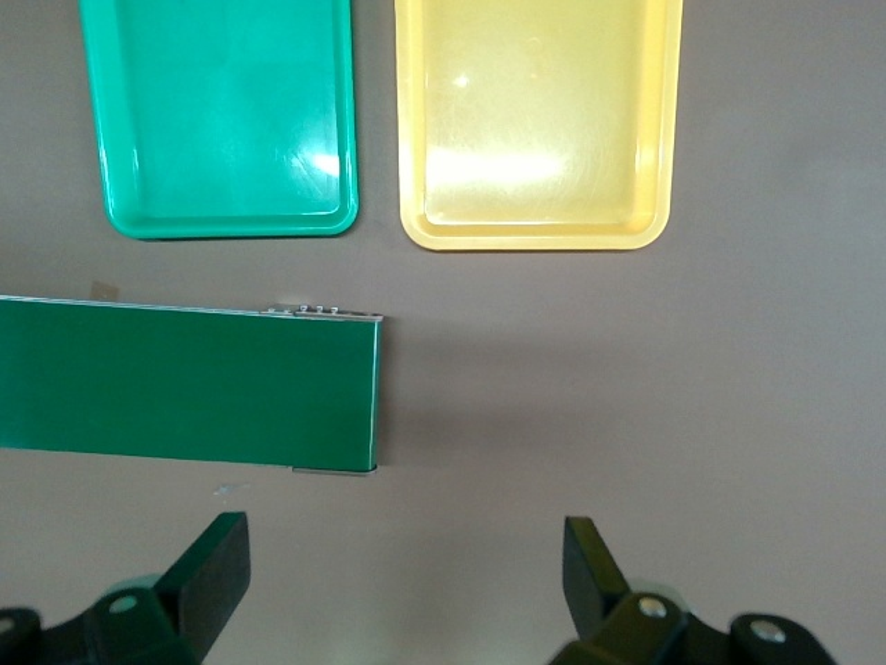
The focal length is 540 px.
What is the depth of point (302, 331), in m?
0.504
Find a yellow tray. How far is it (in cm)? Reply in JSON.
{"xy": [526, 165], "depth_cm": 54.0}
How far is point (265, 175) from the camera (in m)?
0.543
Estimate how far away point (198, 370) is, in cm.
51.1
